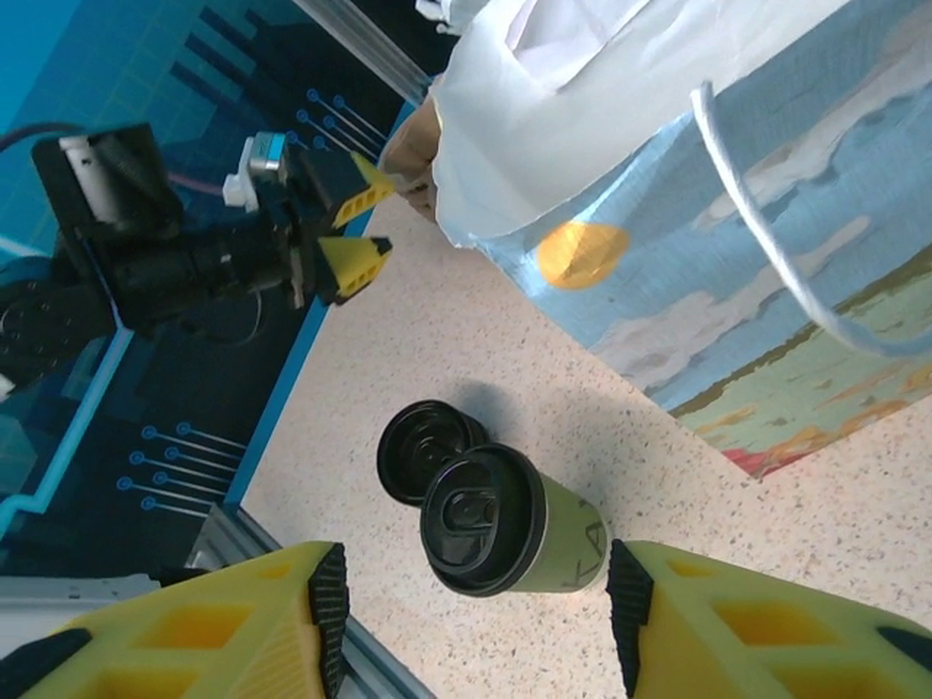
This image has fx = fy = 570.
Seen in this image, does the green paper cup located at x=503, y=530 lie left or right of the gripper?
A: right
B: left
A

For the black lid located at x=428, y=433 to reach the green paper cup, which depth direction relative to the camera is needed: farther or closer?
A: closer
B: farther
A

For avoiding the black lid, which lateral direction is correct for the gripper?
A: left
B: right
B

